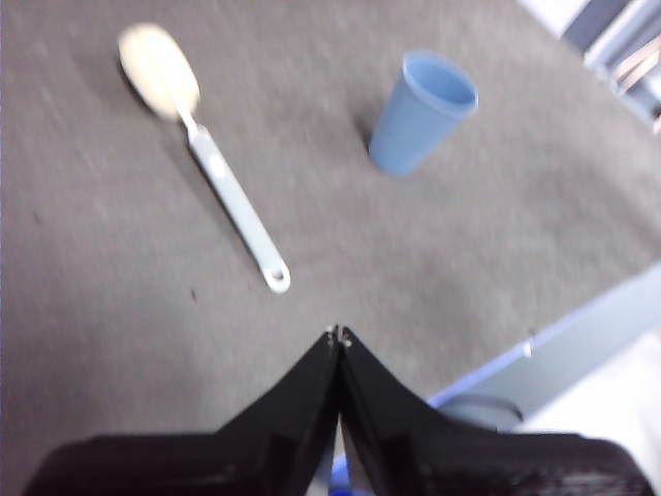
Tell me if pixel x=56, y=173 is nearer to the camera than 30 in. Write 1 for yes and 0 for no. 1
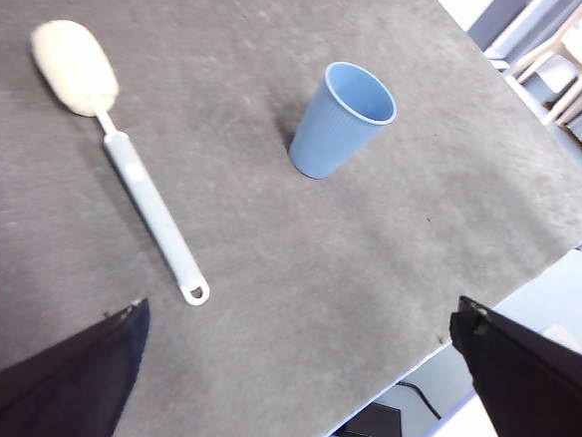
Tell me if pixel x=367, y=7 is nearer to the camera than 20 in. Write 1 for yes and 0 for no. 0
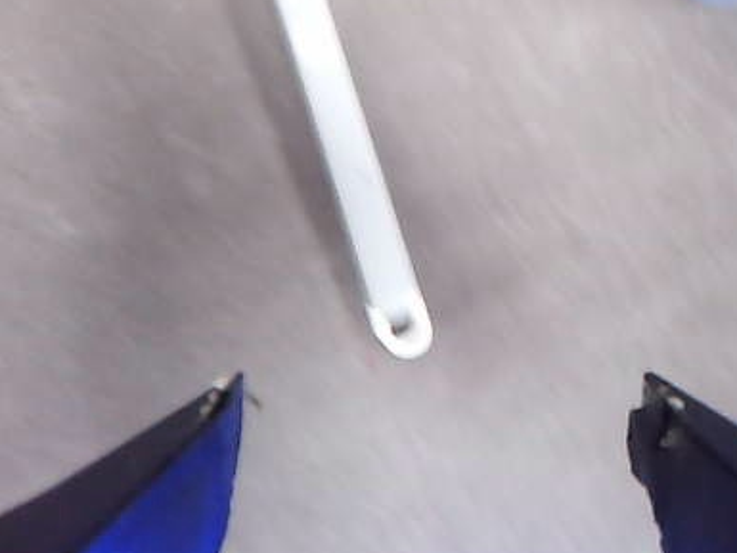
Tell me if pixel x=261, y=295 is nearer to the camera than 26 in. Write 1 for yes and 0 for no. 1
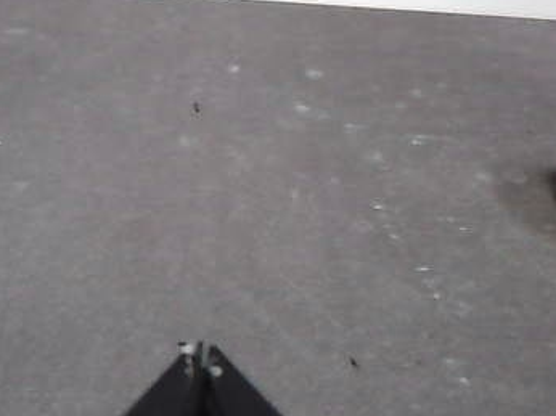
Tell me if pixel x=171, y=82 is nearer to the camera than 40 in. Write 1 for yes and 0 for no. 1
